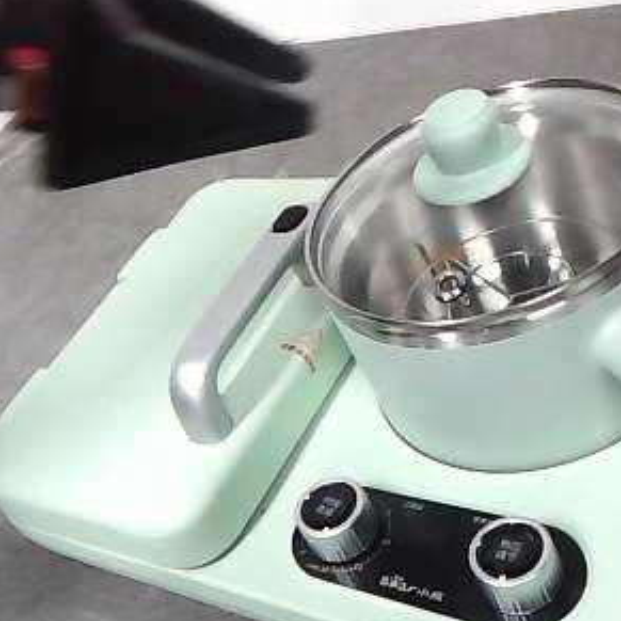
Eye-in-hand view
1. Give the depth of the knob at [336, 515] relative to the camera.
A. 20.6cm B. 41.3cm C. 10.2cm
B
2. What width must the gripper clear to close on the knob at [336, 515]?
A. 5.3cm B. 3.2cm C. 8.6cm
B
